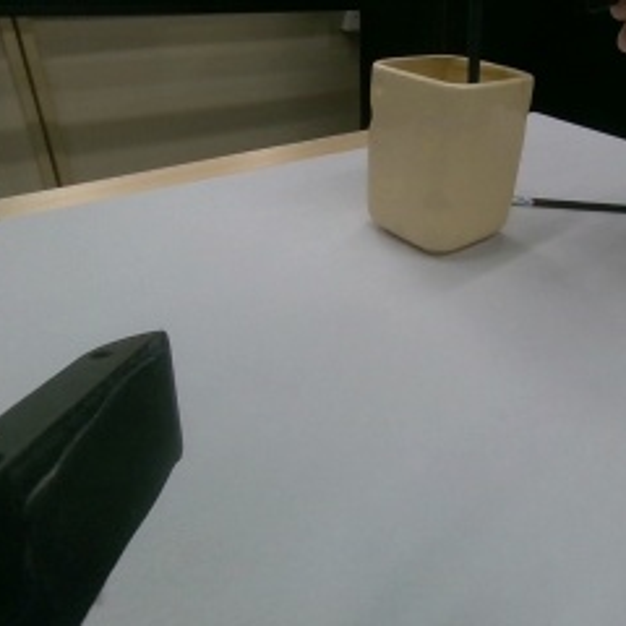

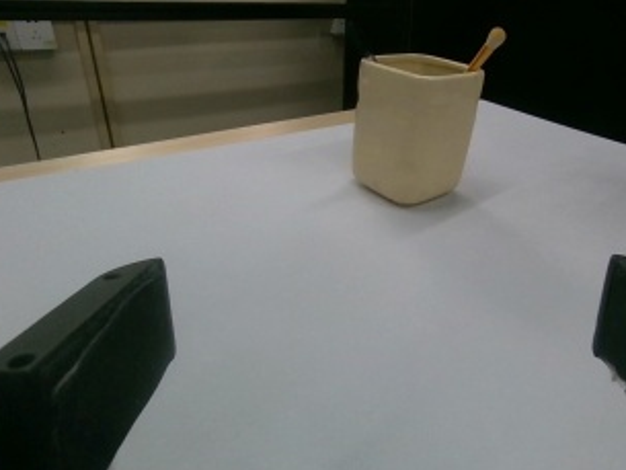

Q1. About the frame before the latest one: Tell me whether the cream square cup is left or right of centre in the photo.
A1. Right

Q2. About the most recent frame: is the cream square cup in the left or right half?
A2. Right

